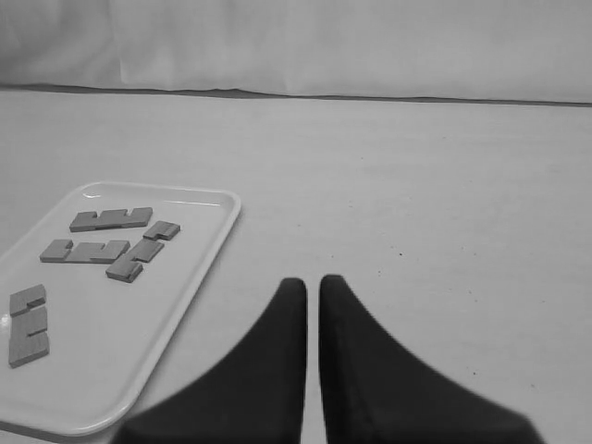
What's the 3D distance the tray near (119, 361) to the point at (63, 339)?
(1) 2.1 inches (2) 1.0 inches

(1)

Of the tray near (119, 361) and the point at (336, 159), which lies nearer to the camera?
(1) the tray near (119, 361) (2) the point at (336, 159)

(1)

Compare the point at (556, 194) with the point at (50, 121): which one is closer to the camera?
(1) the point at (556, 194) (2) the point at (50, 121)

(1)

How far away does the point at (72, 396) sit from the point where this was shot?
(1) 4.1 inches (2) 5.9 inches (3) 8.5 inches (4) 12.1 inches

(4)

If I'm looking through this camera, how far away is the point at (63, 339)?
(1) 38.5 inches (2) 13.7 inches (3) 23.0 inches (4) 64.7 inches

(2)

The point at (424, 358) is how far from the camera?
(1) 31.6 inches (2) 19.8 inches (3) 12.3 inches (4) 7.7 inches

(3)

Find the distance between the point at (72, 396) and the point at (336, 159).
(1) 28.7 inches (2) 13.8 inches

(2)

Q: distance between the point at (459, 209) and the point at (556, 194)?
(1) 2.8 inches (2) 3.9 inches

(2)

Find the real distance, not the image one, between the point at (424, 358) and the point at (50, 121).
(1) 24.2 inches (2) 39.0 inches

(1)

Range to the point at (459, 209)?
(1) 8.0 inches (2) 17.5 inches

(2)

